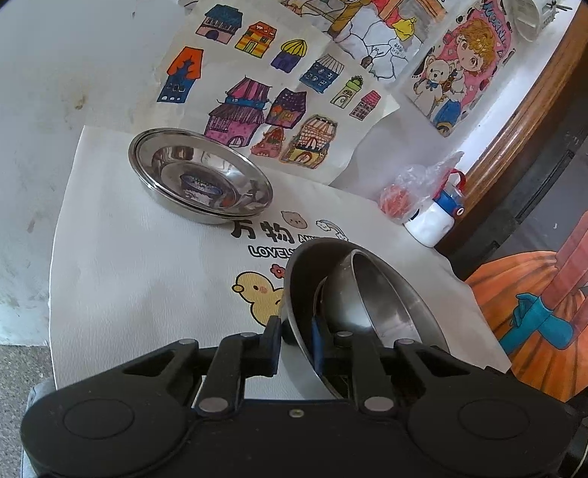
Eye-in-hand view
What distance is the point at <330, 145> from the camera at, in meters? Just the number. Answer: 0.482
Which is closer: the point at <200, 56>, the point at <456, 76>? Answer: point at <200, 56>
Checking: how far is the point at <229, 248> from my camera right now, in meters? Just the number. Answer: 0.262
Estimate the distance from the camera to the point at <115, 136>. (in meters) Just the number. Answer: 0.280
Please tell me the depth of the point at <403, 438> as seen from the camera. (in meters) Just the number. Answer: 0.044
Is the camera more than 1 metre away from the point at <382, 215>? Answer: no
